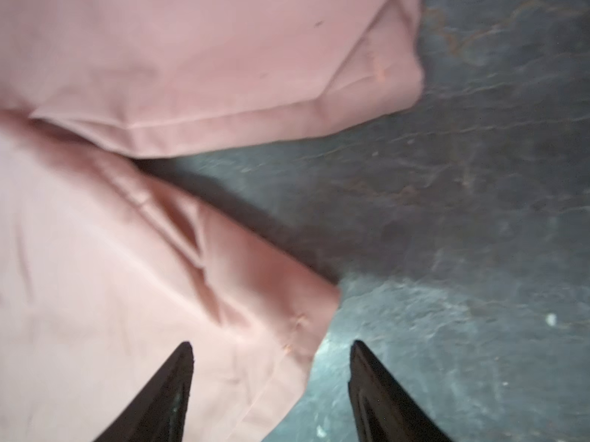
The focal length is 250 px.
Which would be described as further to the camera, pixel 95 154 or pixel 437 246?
pixel 437 246

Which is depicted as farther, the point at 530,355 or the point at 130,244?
the point at 530,355

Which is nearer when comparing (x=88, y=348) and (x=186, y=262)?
(x=186, y=262)

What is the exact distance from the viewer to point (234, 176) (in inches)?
5.63

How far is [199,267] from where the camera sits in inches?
5.21

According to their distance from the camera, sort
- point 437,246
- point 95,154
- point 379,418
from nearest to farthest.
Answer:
point 379,418 < point 95,154 < point 437,246

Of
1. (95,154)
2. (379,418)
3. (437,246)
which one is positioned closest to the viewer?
(379,418)

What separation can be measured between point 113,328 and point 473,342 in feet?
0.711

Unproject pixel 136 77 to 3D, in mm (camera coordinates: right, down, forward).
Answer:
(-85, -72, 124)

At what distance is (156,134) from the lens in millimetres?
122

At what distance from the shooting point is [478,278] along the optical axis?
0.148 meters

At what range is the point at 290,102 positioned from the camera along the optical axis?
12.1 cm

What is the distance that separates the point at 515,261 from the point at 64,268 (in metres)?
0.264

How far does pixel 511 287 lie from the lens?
14.8 centimetres

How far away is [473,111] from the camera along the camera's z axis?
5.44 inches

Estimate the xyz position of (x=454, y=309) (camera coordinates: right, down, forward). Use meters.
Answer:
(0.086, 0.045, 0.150)

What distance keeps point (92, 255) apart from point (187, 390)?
0.365 ft

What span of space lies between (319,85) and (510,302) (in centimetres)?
14.7

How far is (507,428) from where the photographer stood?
0.516ft

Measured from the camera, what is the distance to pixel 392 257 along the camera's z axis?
14.8 cm

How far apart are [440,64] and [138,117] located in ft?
0.515

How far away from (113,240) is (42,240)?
6.6 cm

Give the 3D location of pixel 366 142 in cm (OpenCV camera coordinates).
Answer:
(3.8, -4.0, 14.1)
